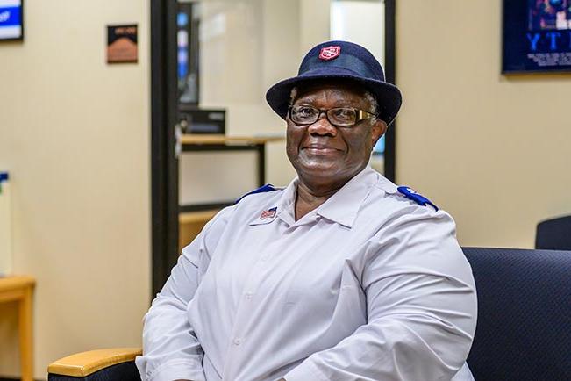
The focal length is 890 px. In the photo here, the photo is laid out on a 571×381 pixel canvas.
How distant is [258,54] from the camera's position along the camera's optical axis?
699cm

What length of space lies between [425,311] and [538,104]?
5.51ft

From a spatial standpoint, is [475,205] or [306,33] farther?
[306,33]

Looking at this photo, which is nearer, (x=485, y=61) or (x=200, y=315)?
(x=200, y=315)

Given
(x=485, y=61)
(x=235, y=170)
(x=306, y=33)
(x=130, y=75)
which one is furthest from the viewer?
(x=306, y=33)

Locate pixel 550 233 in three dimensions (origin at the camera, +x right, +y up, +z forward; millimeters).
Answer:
(860, -138, 2885)

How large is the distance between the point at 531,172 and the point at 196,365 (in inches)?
66.3

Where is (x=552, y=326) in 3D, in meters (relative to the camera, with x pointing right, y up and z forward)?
(0.58, -0.29, 1.92)

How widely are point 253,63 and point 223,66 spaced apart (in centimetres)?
24

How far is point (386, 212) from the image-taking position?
1814 mm

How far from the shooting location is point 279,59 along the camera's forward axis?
7047 millimetres

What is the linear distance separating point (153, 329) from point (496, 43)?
179 centimetres

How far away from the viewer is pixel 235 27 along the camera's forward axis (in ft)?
22.7

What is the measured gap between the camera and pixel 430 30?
326cm

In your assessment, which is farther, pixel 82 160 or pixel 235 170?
pixel 235 170

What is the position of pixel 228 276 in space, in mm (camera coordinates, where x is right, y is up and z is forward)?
(-123, -186, 1911)

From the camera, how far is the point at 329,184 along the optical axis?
1939 millimetres

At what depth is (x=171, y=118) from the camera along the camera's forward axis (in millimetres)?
3746

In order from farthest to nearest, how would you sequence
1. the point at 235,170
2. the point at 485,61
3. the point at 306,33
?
the point at 306,33 → the point at 235,170 → the point at 485,61

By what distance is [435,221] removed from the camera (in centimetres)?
179

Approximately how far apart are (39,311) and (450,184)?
1957 millimetres

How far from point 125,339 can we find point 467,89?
1.80 m

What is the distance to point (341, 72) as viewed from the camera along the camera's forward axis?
1834 millimetres
